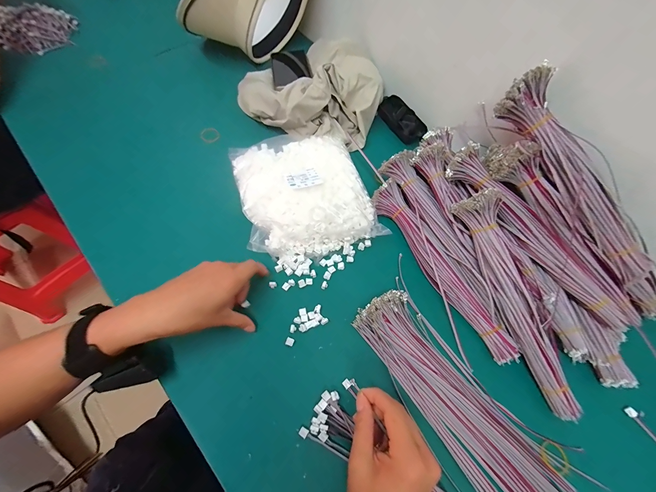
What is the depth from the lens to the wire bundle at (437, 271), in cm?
39.7
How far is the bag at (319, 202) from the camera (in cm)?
42.9
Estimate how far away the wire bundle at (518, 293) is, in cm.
35.3
